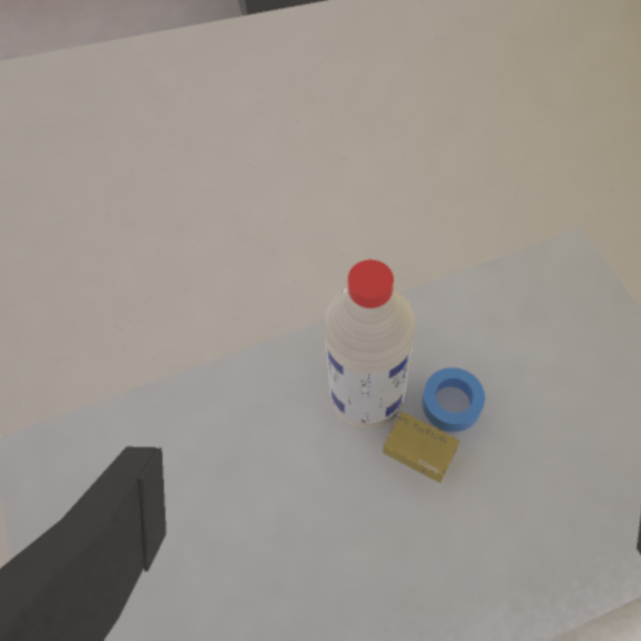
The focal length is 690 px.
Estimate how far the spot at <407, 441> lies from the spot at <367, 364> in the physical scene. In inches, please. 5in
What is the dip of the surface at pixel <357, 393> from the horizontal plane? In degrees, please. 90 degrees
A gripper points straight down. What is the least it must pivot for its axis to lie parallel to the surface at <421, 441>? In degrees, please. 90 degrees
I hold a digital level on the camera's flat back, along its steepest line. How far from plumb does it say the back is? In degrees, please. 61 degrees
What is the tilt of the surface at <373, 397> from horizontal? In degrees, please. 90 degrees
